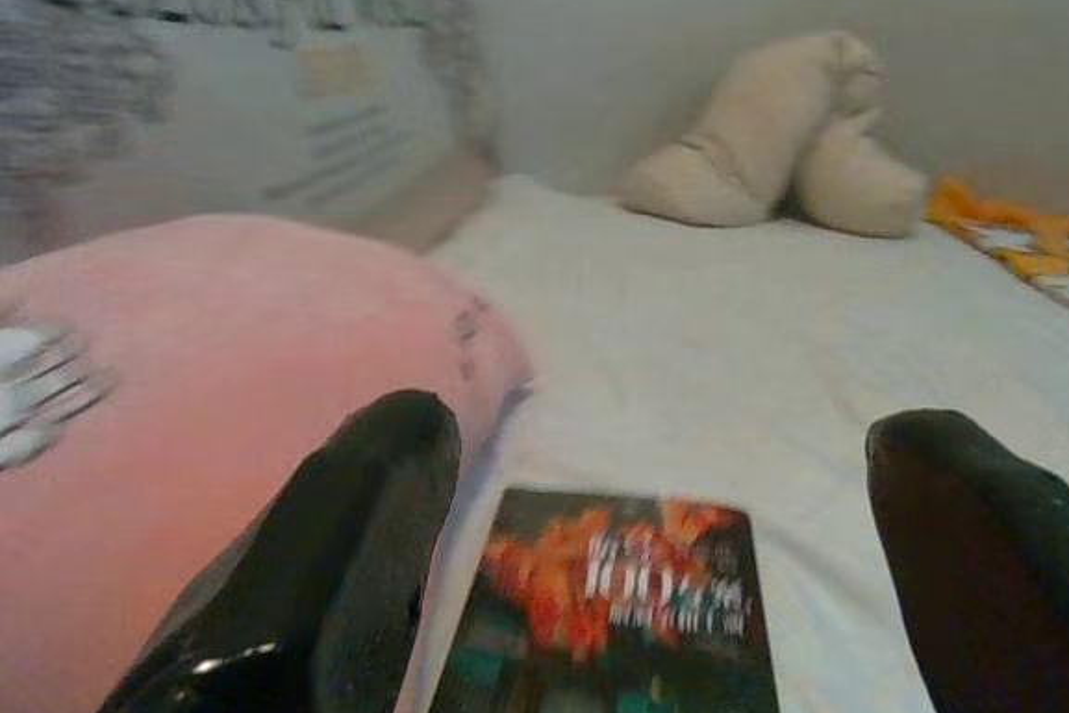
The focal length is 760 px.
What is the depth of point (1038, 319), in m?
0.861
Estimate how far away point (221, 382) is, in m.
0.296
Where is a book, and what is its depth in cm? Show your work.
Position in the image: (612, 660)
Opposite edges: (452, 648), (769, 648)
Apparent size = 769 - 452 = 317 px
True size ≈ 14.7 cm
Depth = focal length * true size / apparent size = 760 * 14.7 / 317 = 35.2 cm
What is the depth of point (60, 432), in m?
0.247
